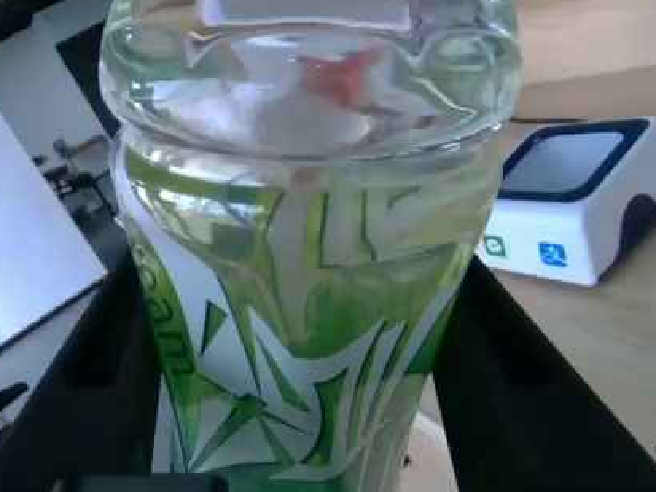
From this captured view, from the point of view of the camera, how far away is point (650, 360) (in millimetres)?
307

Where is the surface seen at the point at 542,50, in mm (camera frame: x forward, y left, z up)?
(738, -280, 261)

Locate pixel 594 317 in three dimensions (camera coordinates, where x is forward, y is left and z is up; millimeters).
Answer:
(349, -164, -45)

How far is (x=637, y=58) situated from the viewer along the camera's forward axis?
25.52 inches

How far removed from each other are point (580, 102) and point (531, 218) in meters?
0.336

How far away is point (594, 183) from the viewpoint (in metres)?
0.362

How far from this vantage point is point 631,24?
2.079 feet

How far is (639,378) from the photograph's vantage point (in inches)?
11.83

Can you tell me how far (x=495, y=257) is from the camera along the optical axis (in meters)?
0.420

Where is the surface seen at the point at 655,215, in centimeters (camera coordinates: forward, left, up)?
(39.0, -22.1, 2.1)

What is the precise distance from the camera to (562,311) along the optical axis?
36.7 centimetres

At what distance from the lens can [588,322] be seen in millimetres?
349

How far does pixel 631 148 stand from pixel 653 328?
0.121 m

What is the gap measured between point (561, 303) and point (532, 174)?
0.100 meters

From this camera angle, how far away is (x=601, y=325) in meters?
0.343
